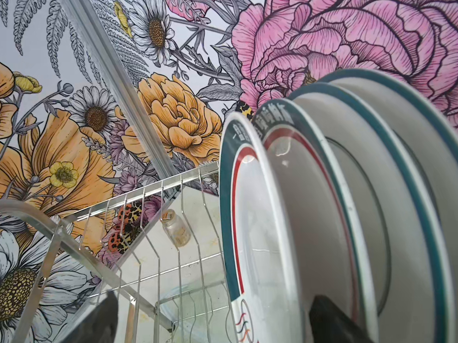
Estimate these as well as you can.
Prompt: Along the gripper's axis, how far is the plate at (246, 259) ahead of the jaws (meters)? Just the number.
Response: 0.083

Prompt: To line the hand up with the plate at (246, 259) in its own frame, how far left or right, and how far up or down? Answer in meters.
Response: right: 0.024, down: 0.061

